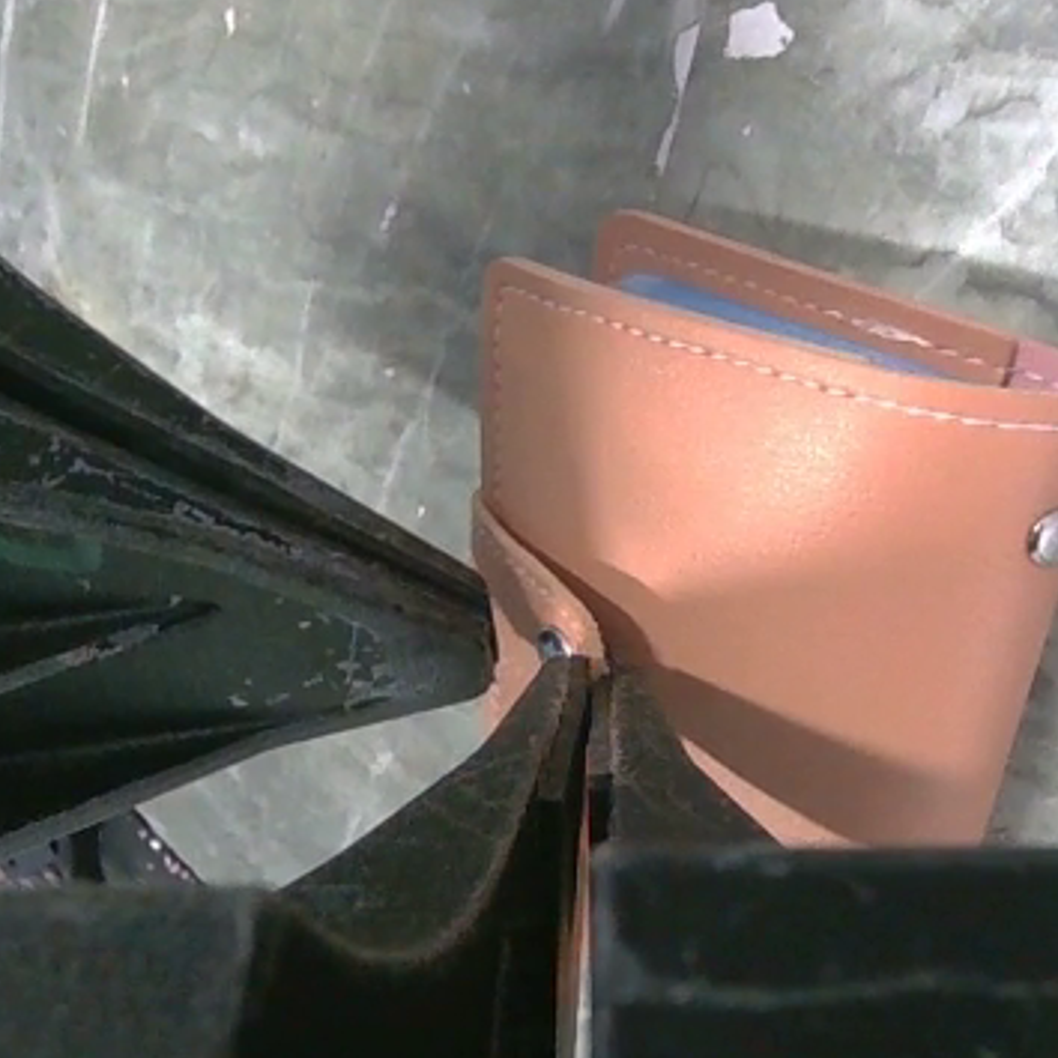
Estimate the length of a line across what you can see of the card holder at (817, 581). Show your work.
Actual span: about 7.6 cm
Edges: (483, 450), (1048, 637)
Apparent span = sqrt((1048 - 483)^2 + (637 - 450)^2) = 595 px
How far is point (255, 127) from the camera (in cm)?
20.1
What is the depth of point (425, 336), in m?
0.190
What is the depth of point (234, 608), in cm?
13.3
